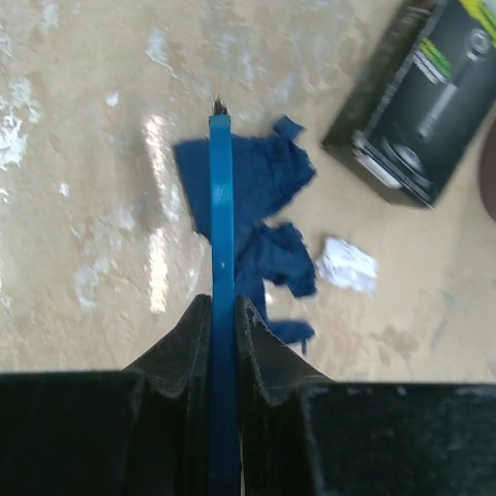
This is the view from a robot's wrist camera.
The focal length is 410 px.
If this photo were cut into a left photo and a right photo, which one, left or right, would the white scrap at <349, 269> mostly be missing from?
left
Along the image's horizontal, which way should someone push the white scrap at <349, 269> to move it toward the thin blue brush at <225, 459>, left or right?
left
